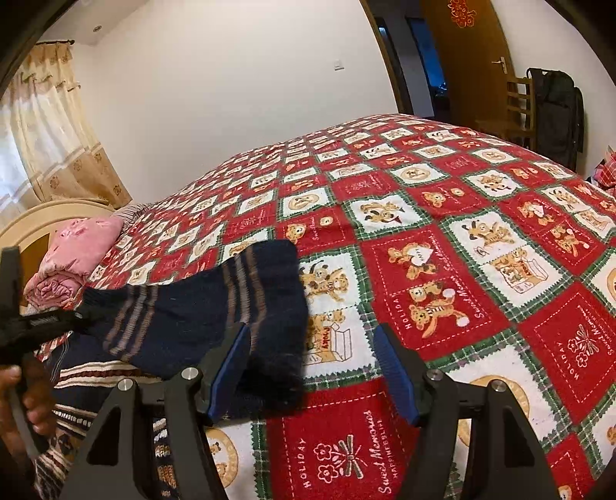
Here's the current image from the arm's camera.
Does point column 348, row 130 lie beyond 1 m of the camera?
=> No.
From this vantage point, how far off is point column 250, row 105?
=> 1.55 m.
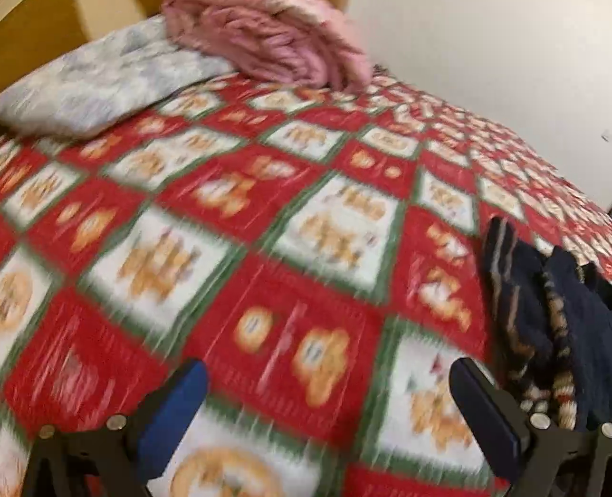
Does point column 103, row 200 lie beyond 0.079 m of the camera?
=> Yes.
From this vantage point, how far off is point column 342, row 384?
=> 0.14 m.
